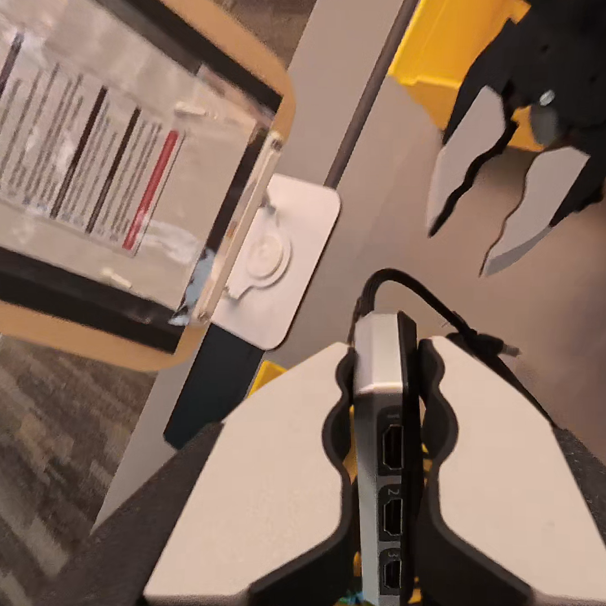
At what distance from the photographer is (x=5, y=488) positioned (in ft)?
7.916

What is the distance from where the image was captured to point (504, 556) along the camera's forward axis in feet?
0.190

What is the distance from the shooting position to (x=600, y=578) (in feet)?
0.171

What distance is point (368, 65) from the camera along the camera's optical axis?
655mm

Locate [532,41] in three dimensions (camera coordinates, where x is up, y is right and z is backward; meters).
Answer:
(0.137, 0.127, -0.248)

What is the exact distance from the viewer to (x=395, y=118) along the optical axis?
1.983 feet

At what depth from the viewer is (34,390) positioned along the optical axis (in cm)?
246.4

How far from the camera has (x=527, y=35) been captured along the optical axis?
0.820ft

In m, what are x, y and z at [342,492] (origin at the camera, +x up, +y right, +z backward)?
(-0.033, 0.008, -0.074)

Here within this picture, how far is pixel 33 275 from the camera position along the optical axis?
456 mm

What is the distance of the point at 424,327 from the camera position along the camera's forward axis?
0.495m
